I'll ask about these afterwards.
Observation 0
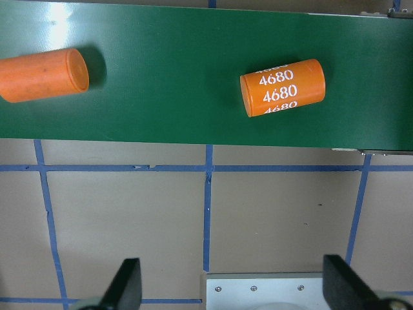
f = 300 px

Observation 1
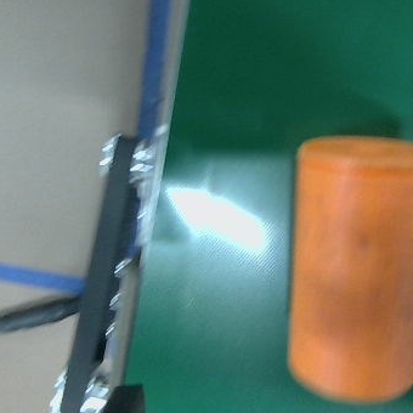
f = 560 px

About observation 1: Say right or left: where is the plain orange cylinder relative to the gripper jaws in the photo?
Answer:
Right
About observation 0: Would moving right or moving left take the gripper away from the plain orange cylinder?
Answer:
Right
